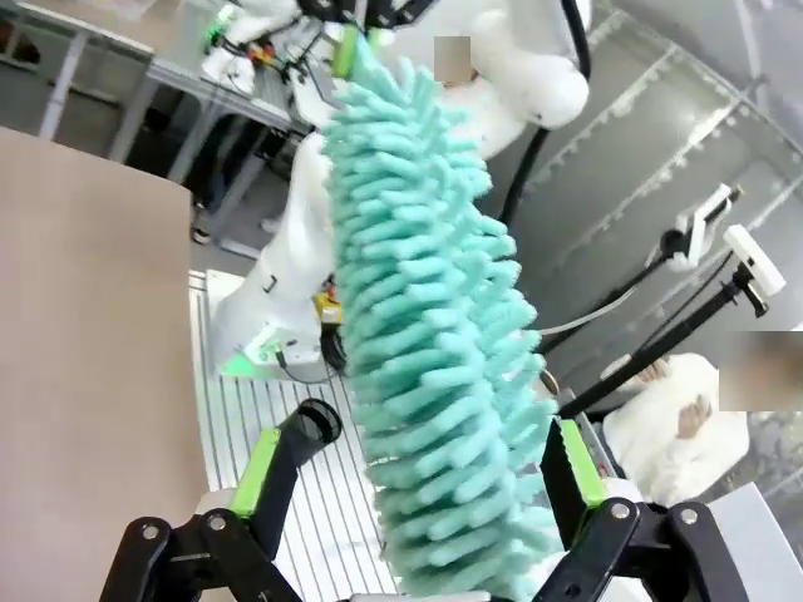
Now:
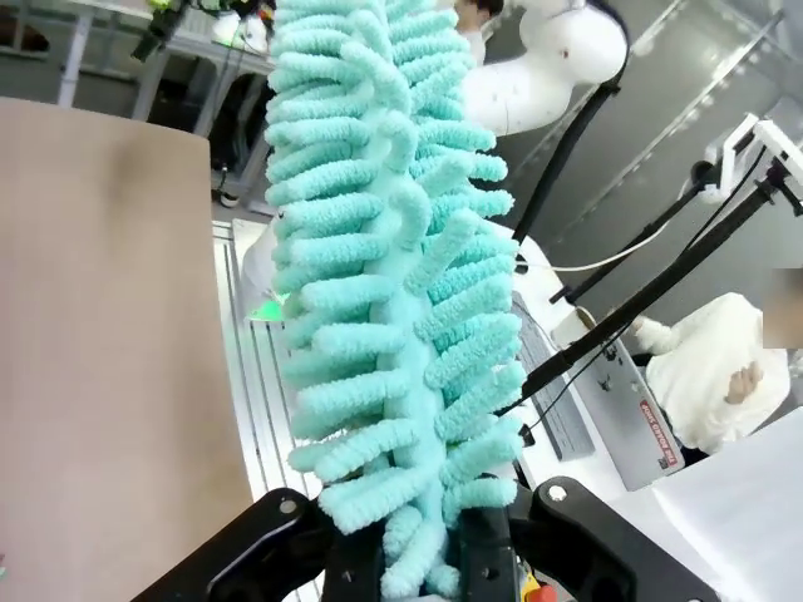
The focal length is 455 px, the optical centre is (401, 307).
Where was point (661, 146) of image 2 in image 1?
[633, 206]
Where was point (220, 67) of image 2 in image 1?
[205, 104]
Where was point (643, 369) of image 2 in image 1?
[599, 427]
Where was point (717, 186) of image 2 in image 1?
[685, 254]
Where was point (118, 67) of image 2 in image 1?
[105, 88]
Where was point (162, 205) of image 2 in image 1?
[142, 256]
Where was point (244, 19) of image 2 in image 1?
[233, 59]
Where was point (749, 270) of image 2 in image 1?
[714, 330]
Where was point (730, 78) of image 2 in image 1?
[706, 141]
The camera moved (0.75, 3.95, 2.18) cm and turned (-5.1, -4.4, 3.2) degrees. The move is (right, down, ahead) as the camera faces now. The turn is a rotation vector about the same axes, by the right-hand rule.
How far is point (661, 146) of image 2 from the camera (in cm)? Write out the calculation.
In image 1: (633, 206)
Lens distortion: too large to triangulate
Depth by eye: about 198.1 cm
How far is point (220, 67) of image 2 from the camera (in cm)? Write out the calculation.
In image 1: (205, 104)
Lens distortion: too large to triangulate
Depth by eye: about 138.4 cm
